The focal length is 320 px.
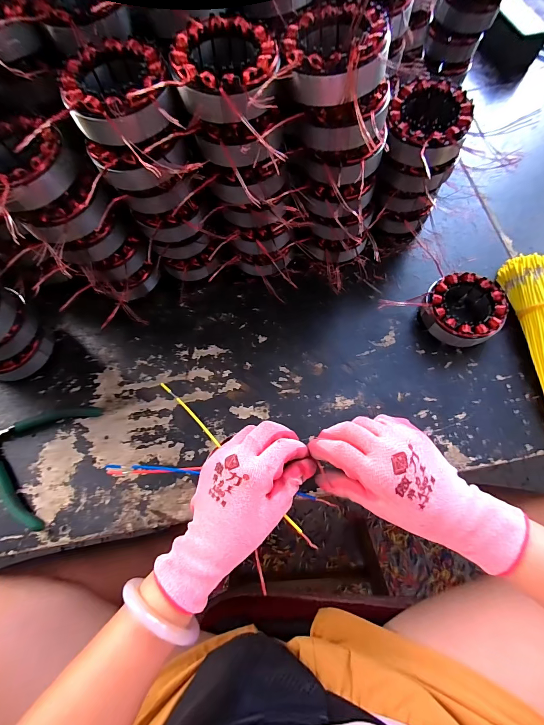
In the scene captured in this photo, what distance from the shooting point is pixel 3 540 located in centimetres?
32.8

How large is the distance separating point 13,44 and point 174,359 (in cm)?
32.9

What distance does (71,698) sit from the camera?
0.704 ft

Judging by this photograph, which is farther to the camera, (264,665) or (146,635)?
(264,665)

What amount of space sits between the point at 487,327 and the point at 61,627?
0.578 metres

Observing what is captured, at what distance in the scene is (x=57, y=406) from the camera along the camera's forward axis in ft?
1.262

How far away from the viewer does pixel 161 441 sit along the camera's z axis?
36.2cm

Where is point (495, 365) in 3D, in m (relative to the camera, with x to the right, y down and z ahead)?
(0.268, 0.004, 0.378)

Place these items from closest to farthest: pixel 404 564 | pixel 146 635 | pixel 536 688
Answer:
pixel 146 635
pixel 536 688
pixel 404 564

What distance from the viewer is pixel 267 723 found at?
27.5 cm

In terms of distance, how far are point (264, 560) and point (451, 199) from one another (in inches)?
33.68

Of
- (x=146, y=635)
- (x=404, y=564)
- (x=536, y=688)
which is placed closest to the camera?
(x=146, y=635)

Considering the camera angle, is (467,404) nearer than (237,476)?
No

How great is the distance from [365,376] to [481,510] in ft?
0.582

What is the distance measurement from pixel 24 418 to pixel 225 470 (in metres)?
0.287

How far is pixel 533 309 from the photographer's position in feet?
1.194

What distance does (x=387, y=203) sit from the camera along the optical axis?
40.1 cm

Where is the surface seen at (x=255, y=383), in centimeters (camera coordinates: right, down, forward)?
(-2.0, 2.5, 38.5)

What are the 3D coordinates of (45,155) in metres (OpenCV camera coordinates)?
(-0.194, -0.178, 0.270)

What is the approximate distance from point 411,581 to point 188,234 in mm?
909

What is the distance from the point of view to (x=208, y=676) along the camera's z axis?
1.086ft

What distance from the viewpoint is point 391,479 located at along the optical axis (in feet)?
0.790

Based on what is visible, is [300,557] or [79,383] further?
[300,557]
